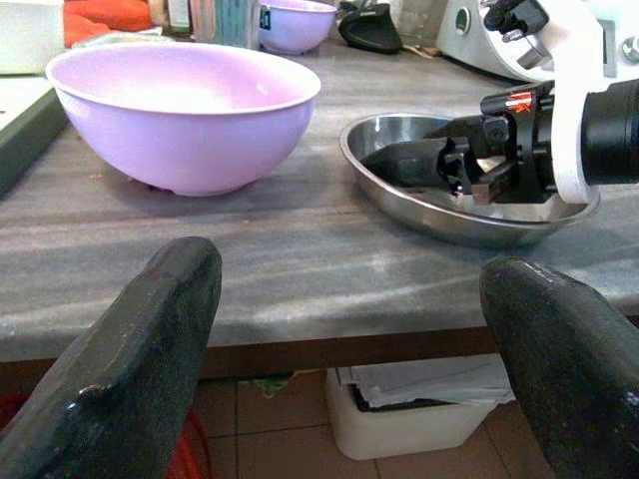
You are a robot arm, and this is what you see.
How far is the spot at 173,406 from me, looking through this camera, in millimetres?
That's 72 mm.
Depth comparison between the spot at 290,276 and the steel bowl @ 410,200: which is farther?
The steel bowl @ 410,200 lies farther out.
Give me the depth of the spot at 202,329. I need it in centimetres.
8.7 cm, roughly.
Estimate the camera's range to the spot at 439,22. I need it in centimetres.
It's roughly 76.0 cm from the lens.
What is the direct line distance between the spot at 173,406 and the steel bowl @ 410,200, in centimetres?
17.3 cm
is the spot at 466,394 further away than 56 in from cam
nope
